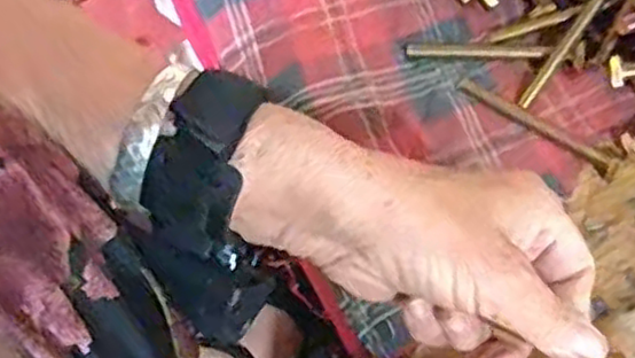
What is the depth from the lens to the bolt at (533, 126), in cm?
44.2
